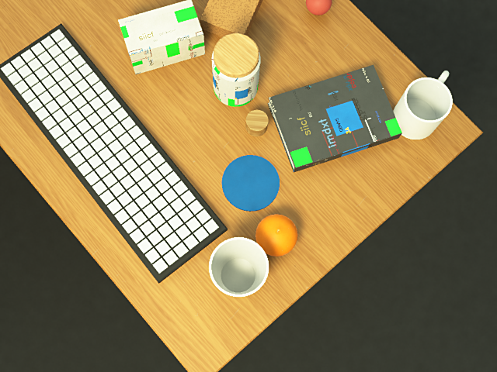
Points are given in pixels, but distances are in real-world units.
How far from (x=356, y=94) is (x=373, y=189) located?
153 millimetres

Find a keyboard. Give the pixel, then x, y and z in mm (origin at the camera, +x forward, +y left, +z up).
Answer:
(111, 153), at (1050, 211, 51)

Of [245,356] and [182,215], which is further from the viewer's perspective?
[245,356]

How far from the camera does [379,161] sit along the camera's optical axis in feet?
3.52

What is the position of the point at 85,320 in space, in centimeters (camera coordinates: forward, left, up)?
(158.8, 38.0, -31.3)

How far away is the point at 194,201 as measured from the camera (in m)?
1.03

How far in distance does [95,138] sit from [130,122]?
60mm

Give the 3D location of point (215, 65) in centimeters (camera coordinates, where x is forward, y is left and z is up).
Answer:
(99.1, 4.8, 17.5)

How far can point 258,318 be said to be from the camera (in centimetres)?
100.5

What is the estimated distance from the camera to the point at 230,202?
3.434 ft

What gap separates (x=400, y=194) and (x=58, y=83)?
0.56m

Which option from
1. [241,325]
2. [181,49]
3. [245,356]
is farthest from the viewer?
[245,356]

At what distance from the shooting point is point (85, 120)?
105.9 centimetres

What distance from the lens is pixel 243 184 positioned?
1053 millimetres

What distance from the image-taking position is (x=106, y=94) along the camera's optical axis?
3.515 ft

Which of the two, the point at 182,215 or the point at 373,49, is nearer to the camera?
the point at 182,215

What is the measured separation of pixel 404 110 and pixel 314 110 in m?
0.14

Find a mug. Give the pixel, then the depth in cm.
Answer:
(424, 105), 109.4 cm

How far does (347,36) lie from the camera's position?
112.7 cm
